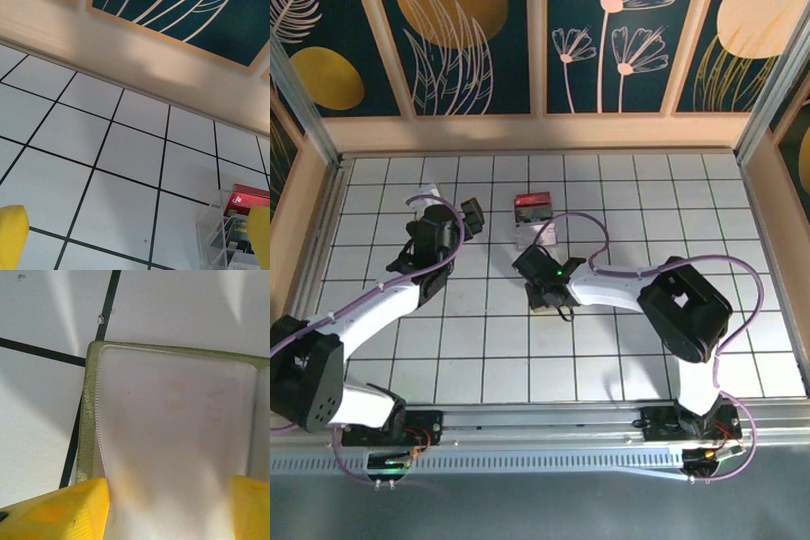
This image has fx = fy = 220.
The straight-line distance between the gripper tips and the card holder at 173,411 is 3.4 centimeters.
